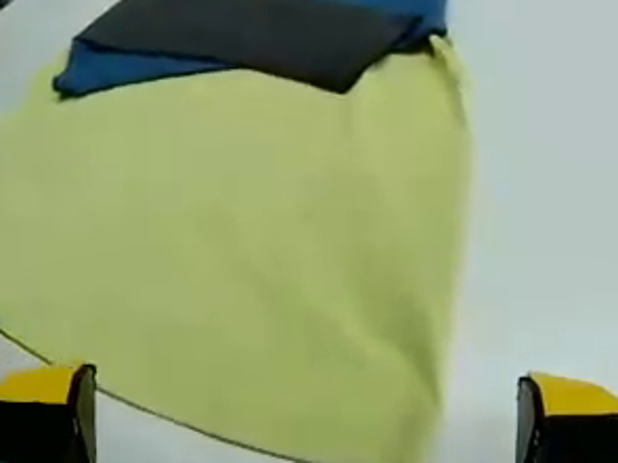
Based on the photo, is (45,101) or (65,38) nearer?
(45,101)

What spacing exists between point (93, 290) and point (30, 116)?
0.201 m

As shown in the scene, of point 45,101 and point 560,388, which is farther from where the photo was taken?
point 45,101

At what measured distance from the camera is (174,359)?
16.5 cm

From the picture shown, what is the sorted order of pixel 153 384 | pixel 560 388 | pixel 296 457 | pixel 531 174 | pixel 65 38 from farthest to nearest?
pixel 65 38 → pixel 531 174 → pixel 153 384 → pixel 296 457 → pixel 560 388

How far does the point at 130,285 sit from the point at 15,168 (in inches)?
6.20

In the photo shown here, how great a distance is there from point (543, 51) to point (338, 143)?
157 millimetres

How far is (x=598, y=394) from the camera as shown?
85 millimetres

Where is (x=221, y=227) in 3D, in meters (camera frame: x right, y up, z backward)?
(-0.040, 0.001, -0.201)

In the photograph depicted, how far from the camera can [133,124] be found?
259mm

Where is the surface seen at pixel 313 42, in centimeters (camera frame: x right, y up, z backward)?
(0.3, 12.3, -27.2)

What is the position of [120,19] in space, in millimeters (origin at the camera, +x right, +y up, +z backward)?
(-179, 195, -355)

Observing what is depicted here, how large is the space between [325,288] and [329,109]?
0.108 metres

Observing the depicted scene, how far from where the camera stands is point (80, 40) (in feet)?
1.120

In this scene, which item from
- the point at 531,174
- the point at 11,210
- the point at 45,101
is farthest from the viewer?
the point at 45,101

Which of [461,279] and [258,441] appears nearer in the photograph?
[258,441]

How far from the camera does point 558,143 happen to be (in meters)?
0.196

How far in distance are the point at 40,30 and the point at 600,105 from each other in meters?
0.569

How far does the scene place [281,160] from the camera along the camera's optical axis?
0.720 ft

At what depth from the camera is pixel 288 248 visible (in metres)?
0.188

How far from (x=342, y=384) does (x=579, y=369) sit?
87mm

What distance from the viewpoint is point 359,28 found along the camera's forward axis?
10.70 inches

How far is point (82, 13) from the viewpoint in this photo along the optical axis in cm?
42.5
